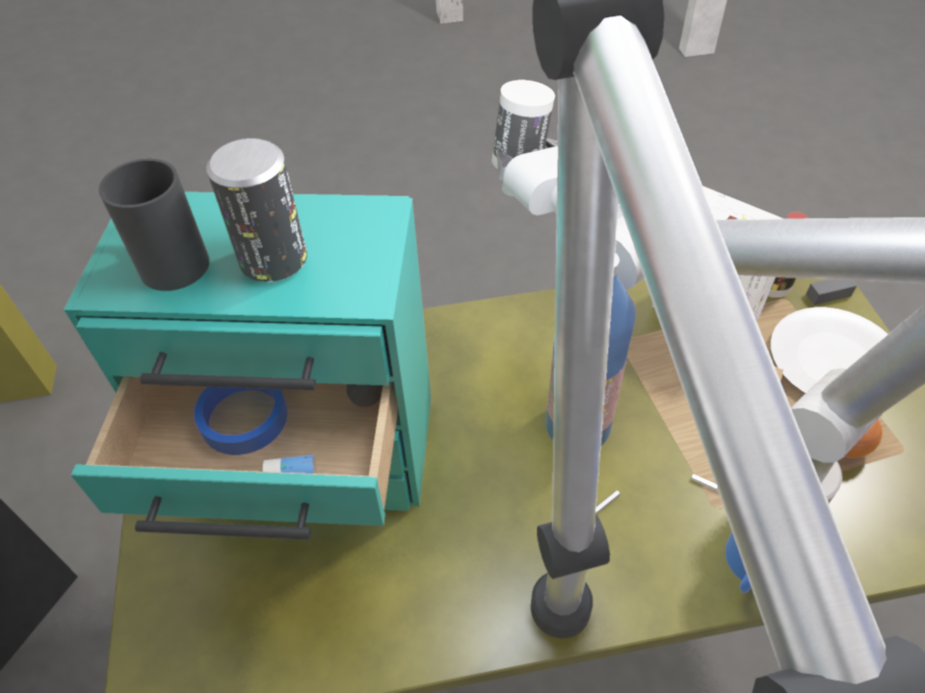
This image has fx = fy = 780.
Measure the width of the can from the image. (Unit: cm) Answer in JSON. -> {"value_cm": 6.3}
Find the true width of the mug located at x=155, y=223. (Unit: cm) Answer in JSON. -> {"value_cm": 6.5}
What would the can measure tip to tip in cm? Answer in JSON. -> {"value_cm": 13.2}
Measure the mug located at x=155, y=223 for me, longest side. (Unit: cm) Answer in JSON. -> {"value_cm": 12.2}
I'm wondering how far the block located at x=830, y=291 is from the ball located at x=364, y=394. (Unit: cm) Answer in JSON. -> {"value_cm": 75.0}
What's the z-distance of the mug located at x=155, y=223 from the camera in cm? Answer in JSON. -> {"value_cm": 67.9}
Which is the more faraway one, the ball or the block located at x=830, y=291? Answer in JSON. -> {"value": "block"}
